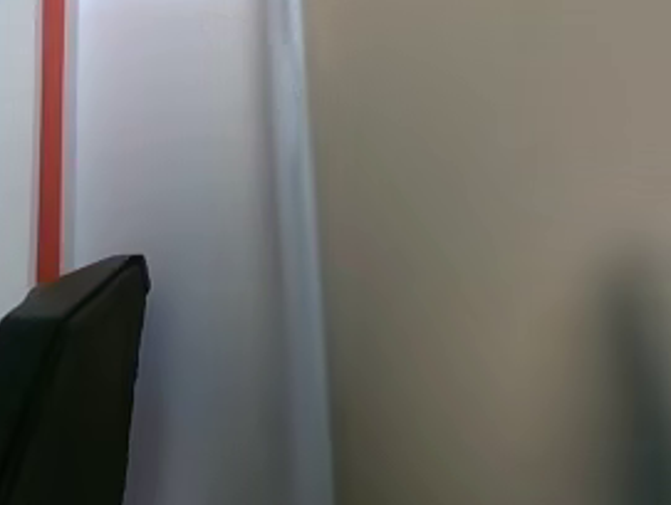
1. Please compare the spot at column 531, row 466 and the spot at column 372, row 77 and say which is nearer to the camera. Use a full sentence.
Of the spot at column 531, row 466 and the spot at column 372, row 77, the one in front from the camera's view is the spot at column 531, row 466.
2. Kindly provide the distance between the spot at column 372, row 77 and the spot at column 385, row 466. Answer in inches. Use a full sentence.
The direct distance between the spot at column 372, row 77 and the spot at column 385, row 466 works out to 2.5 inches.
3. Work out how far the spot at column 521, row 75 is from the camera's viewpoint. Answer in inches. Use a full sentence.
Looking through the camera, the spot at column 521, row 75 is about 6.2 inches away.
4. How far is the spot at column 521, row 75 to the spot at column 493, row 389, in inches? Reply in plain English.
Straight-line distance, the spot at column 521, row 75 to the spot at column 493, row 389: 2.0 inches.
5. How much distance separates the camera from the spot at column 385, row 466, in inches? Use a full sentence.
The spot at column 385, row 466 sits 5.6 inches from the camera.
